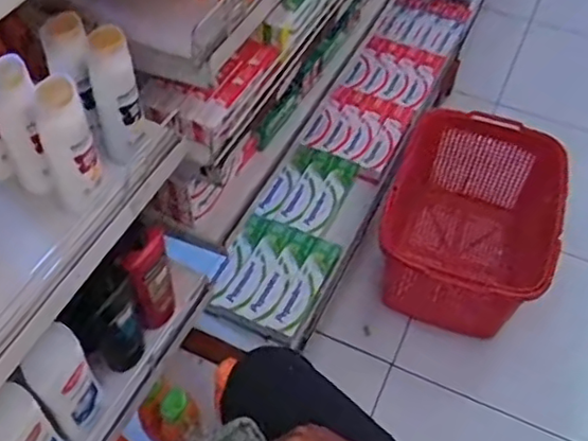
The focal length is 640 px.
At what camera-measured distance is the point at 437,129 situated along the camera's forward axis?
1271 mm

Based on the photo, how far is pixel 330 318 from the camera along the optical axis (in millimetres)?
1217

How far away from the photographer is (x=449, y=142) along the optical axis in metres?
1.288

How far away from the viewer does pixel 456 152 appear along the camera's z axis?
1295 millimetres

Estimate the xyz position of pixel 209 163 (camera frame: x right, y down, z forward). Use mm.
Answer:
(-97, -65, 731)

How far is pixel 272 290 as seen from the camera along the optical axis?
1087 millimetres

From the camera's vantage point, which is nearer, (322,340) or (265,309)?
(265,309)

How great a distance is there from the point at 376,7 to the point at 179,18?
0.556 metres

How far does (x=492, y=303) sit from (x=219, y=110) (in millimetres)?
790

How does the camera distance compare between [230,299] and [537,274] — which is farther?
[537,274]

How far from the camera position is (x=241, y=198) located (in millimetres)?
989

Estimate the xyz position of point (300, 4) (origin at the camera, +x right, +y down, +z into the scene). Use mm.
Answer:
(8, -278, 826)

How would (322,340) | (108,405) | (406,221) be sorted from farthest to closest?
(406,221), (322,340), (108,405)

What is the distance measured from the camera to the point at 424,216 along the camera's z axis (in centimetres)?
132.1

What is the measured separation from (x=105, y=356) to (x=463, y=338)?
0.802 meters

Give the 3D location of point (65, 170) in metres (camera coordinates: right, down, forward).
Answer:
(-0.187, -0.041, 0.518)

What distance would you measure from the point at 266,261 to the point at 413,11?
834 millimetres

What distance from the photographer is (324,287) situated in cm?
111.6

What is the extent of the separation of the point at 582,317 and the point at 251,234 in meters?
0.672

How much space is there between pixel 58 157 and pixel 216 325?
601 millimetres

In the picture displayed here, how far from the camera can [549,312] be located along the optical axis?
1.281 metres

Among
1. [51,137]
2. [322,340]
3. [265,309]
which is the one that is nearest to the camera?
[51,137]

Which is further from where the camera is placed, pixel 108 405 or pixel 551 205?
pixel 551 205
